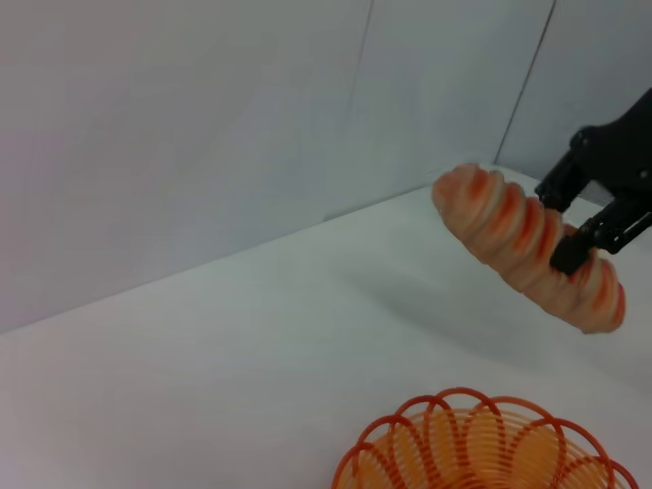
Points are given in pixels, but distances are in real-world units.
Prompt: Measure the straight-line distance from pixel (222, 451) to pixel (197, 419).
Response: The distance is about 1.1 in.

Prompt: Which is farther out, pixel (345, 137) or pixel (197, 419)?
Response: It's pixel (345, 137).

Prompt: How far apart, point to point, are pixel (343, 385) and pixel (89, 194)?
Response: Around 8.0 in.

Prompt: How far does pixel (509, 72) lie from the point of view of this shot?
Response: Approximately 30.6 in.

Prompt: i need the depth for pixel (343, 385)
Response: That's 16.1 in.

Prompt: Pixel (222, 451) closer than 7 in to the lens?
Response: No

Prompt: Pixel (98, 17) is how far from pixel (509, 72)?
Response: I'd say 22.5 in.

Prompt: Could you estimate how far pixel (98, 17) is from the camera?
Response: 13.5 in or so.

